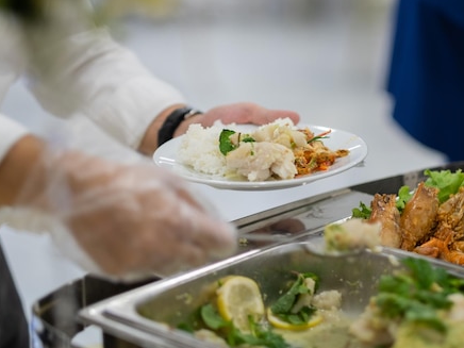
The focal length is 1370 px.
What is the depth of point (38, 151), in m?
1.141
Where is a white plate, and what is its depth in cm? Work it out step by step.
Pixel: (224, 182)
Opposite edges: (158, 165), (366, 152)
Size in the image = sqrt((366 - 158)^2 + (165 - 152)^2) = 208 px
Real size ≈ 23.1 cm
Distance from the camera = focal length * real size / size in the image = 1370 * 23.1 / 208 = 152.1 cm
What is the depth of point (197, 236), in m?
1.163
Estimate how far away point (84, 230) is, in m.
1.133
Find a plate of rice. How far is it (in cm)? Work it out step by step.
Pixel: (260, 154)
Opposite edges: (153, 156), (366, 152)
Size in the image = sqrt((366 - 153)^2 + (156 - 152)^2) = 213 px
Real size ≈ 23.2 cm
Distance from the camera = focal length * real size / size in the image = 1370 * 23.2 / 213 = 149.2 cm
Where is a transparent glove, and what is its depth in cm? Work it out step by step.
Pixel: (127, 218)
Opposite edges: (27, 186), (233, 250)
Size in the image = sqrt((233 - 27)^2 + (250 - 186)^2) = 216 px
Real size ≈ 17.9 cm
Distance from the camera = focal length * real size / size in the image = 1370 * 17.9 / 216 = 113.5 cm
